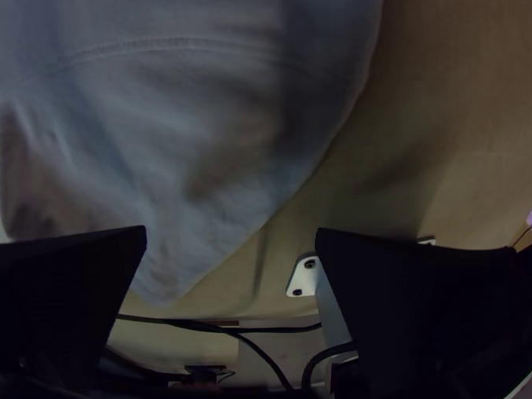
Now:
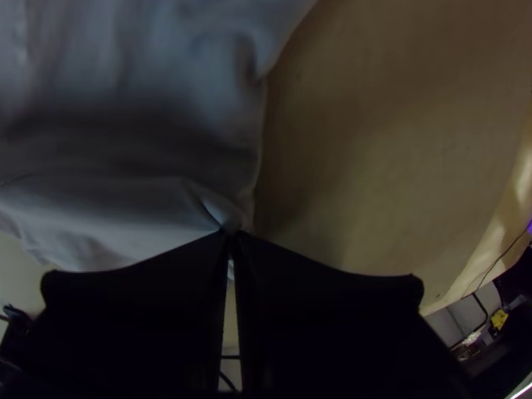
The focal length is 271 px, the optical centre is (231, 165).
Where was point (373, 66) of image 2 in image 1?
out of view
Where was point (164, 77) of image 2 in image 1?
out of view
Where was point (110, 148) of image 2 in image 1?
out of view
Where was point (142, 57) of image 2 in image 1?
out of view
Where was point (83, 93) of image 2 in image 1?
out of view
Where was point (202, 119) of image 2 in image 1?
out of view
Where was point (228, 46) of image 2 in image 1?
out of view
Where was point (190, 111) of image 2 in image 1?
out of view
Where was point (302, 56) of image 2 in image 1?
out of view
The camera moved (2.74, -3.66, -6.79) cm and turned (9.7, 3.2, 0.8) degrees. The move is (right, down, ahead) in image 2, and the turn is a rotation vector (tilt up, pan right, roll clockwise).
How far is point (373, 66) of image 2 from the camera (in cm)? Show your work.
Match in image 1: out of view, so can't triangulate
Depth by eye ≈ 13.2 cm
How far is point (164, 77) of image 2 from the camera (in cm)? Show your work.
Match in image 1: out of view, so can't triangulate
Depth by eye ≈ 11.7 cm
